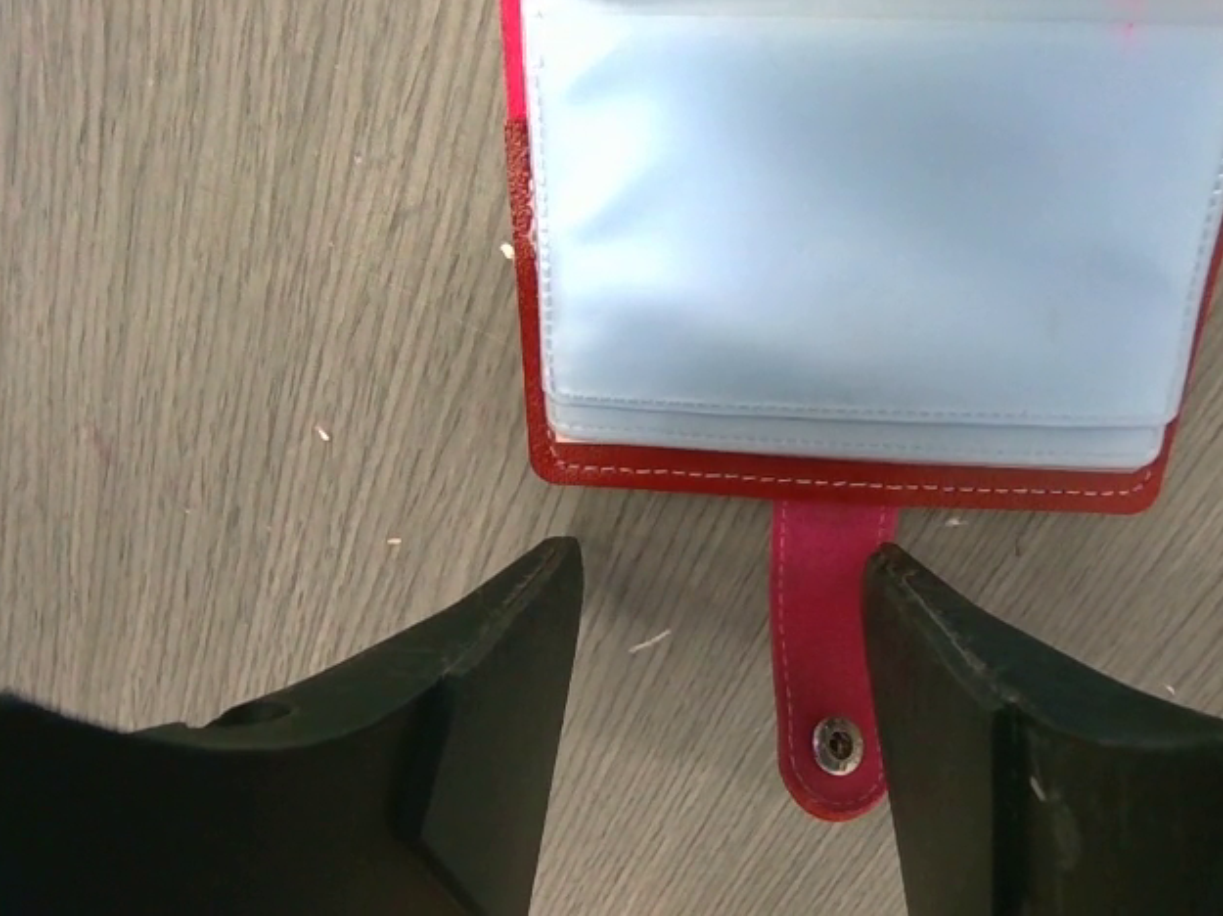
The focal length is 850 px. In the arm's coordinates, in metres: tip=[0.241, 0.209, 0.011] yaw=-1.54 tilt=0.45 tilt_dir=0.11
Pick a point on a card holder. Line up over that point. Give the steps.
Card holder: pixel (871, 200)
Spot straight below the gripper: (715, 548)
Error right in the picture: about 0.022 m
Error up in the picture: about 0.062 m
Picture right, in the arm's axes = (cos(yaw), sin(yaw)) = (cos(-1.54), sin(-1.54)) = (0.031, -1.000)
Picture up, in the arm's axes = (-sin(yaw), cos(yaw)) = (1.000, 0.031)
Move = error right * picture right + error up * picture up = 0.022 * (0.031, -1.000) + 0.062 * (1.000, 0.031) = (0.063, -0.020) m
New position = tip + move = (0.241, 0.209) + (0.063, -0.020) = (0.304, 0.189) m
Length of the move = sqrt(0.063^2 + (-0.020)^2) = 0.066 m
Already lined up (within 0.02 m)? 0.066 >= 0.02, so no
